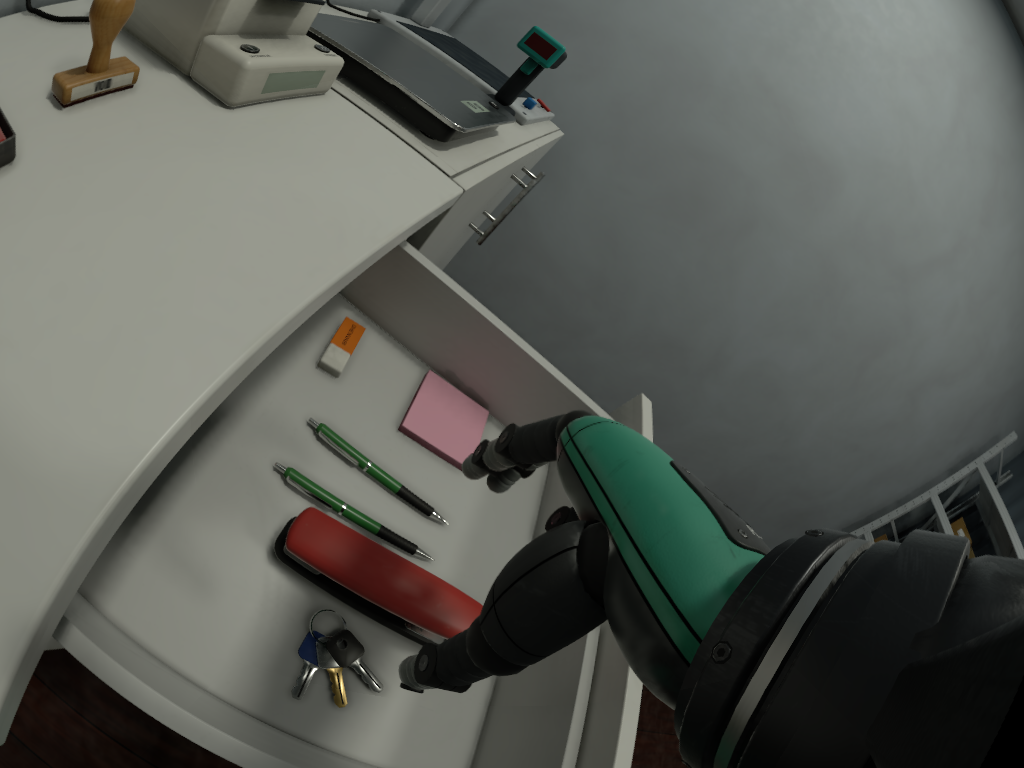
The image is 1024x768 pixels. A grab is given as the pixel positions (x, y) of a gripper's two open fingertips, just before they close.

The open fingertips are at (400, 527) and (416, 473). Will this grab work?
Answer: Yes

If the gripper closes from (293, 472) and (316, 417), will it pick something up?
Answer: No

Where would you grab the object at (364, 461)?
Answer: [[368, 491], [385, 463]]

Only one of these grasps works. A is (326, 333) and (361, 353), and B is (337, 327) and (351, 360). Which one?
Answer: A

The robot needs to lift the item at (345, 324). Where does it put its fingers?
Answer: [[320, 336], [361, 361]]

